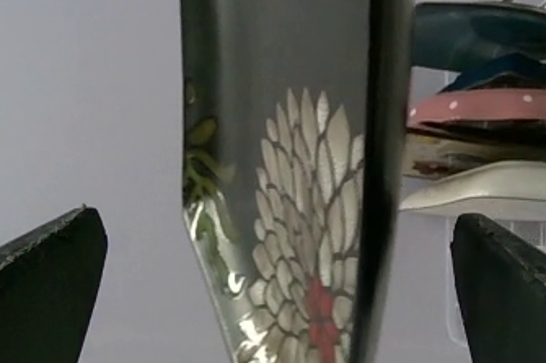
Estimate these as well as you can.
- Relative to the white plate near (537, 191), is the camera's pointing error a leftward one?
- Yes
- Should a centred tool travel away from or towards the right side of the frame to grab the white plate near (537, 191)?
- Towards
